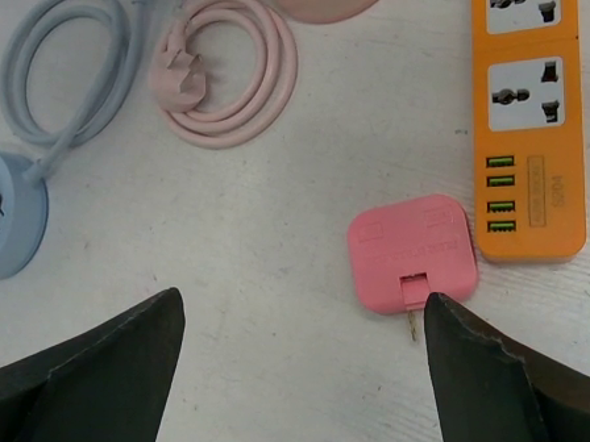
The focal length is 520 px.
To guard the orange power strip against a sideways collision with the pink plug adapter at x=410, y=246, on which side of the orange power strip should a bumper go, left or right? left
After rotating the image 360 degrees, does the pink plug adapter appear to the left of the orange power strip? yes
